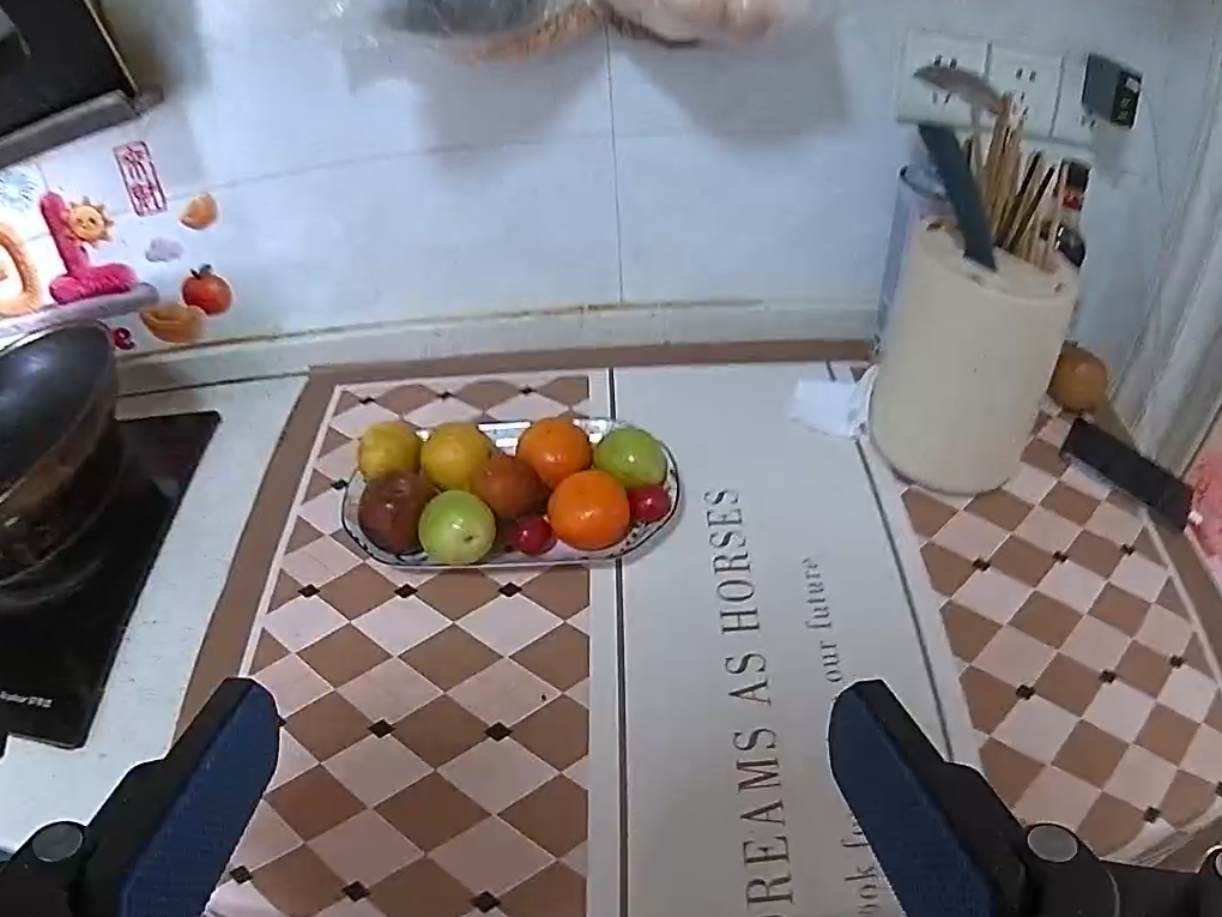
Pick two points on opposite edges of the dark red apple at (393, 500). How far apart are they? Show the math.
Physical size ≈ 6.0 cm
Endpoints: (384, 551), (398, 474)
Apparent size = √((398 − 384)² + (551 − 474)²) = 78 px
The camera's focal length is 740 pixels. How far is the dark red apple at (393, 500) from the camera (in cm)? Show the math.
Distance = focal length × physical size ÷ apparent size = 740 × 6.0 ÷ 78 = 56.9 cm
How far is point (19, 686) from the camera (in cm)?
51.7
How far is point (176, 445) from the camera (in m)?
0.726
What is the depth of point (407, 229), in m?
0.684
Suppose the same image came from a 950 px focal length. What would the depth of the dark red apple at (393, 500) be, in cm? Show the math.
Distance = focal length × physical size ÷ apparent size = 950 × 6.0 ÷ 78 = 73.1 cm
